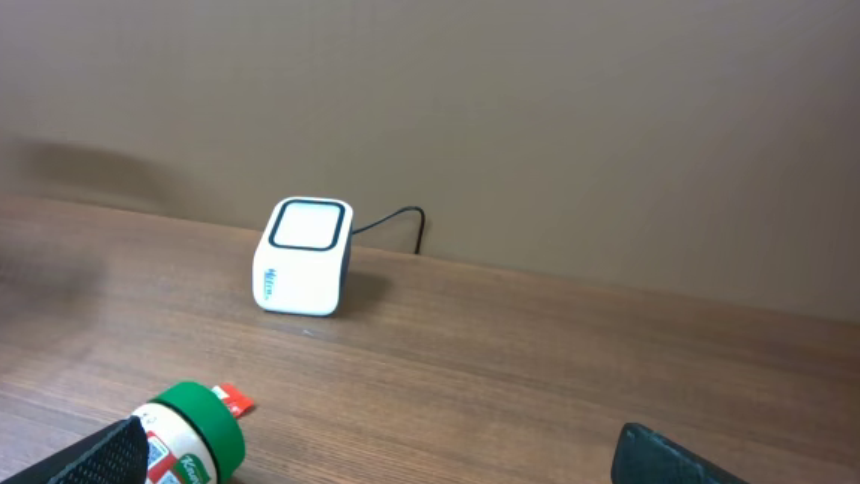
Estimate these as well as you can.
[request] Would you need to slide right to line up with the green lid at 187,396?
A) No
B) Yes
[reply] A
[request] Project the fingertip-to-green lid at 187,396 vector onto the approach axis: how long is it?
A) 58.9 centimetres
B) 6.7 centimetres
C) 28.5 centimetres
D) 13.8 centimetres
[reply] D
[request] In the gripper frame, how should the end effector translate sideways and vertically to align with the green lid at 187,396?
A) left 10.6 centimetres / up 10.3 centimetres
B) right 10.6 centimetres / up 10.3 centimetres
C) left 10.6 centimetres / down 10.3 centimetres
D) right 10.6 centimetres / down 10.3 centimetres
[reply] C
